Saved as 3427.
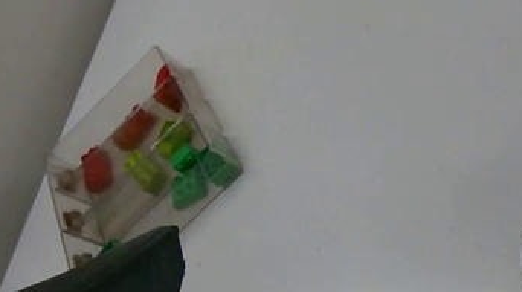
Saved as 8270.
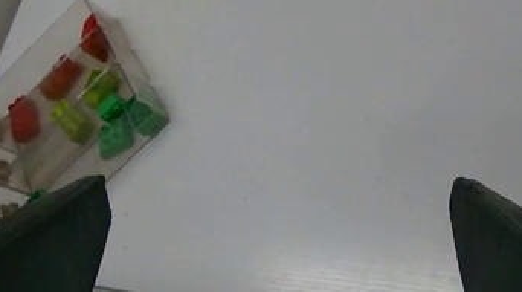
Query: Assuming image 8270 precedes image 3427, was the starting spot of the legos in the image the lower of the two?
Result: No.
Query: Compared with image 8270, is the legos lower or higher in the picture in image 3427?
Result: Lower.
